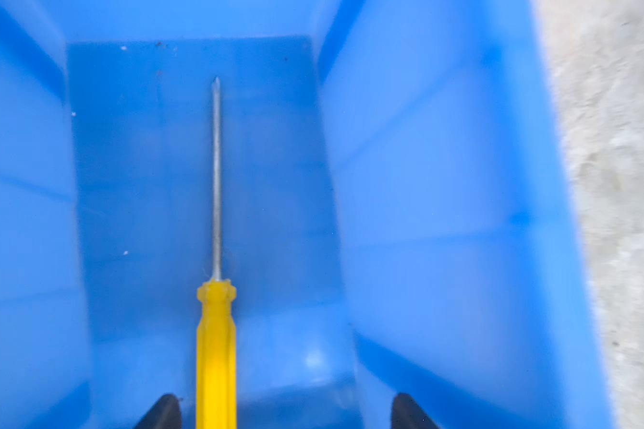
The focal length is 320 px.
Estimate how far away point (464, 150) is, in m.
0.079
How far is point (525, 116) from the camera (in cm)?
6.6
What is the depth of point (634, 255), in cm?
20.2
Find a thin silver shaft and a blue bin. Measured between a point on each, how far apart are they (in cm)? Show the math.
Thin silver shaft: pixel (214, 88), depth: about 16.6 cm
Blue bin: pixel (29, 55), depth: about 13.1 cm
Difference across the image: about 6.8 cm
Depth difference = 16.6 - 13.1 = 3.5 cm
Straight-line distance = sqrt(difference across the image^2 + depth difference^2) = sqrt(6.8^2 + 3.5^2) = 7.6 cm
